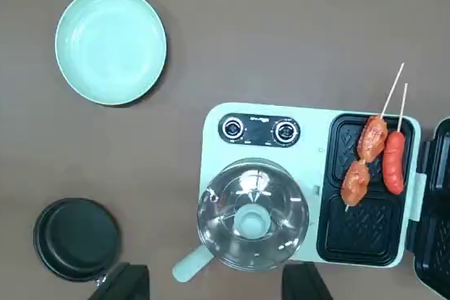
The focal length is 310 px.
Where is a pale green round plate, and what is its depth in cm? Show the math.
Location: (110, 33)
Edge pixels: (55, 46), (166, 46)
Apparent size = 166 - 55 = 111 px
Actual size: about 19.7 cm
Distance from the camera = focal length * actual size / apparent size = 310 * 19.7 / 111 = 55.0 cm
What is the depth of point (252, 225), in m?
0.410
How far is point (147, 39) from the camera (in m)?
0.554
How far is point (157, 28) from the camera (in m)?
0.545
